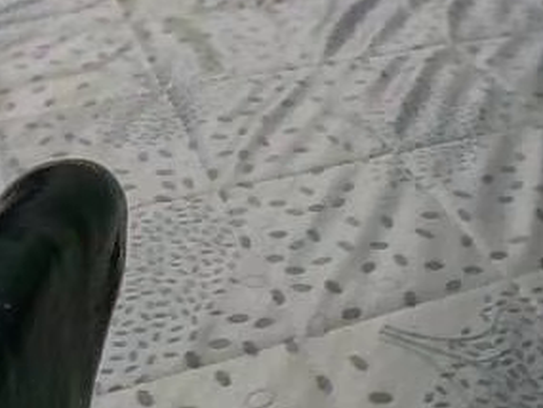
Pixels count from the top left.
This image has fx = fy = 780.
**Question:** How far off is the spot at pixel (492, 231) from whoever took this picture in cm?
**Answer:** 37.1 cm

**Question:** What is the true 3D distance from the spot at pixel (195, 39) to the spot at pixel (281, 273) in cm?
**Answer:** 23.3 cm

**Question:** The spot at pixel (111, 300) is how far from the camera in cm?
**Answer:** 10.7 cm

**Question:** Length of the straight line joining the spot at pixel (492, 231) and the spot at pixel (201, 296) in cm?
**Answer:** 14.3 cm

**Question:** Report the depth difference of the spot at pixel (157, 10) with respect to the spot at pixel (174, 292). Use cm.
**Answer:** 21.9 cm

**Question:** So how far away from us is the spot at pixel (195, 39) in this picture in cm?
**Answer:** 52.3 cm

